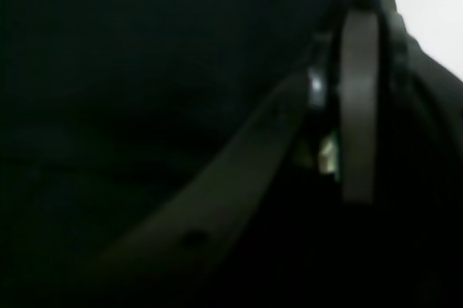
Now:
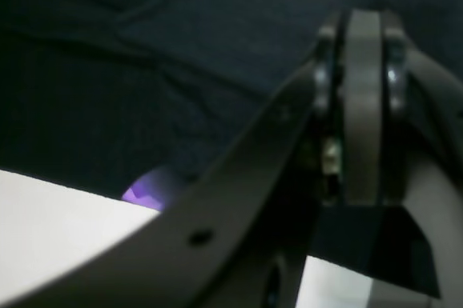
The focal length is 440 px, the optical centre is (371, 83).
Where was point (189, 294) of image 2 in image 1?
on the gripper
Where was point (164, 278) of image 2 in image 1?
on the gripper
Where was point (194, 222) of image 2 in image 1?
on the gripper
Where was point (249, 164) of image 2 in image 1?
on the gripper
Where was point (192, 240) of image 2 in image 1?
on the gripper
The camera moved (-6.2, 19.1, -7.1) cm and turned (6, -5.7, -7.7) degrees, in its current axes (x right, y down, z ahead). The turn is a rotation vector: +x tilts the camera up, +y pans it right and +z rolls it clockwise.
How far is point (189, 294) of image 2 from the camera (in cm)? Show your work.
Match in image 1: it moves with the camera, so can't triangulate
Estimated depth ≈ 4.9 cm
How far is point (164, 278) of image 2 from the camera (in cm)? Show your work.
Match in image 1: it moves with the camera, so can't triangulate
Estimated depth ≈ 5.1 cm
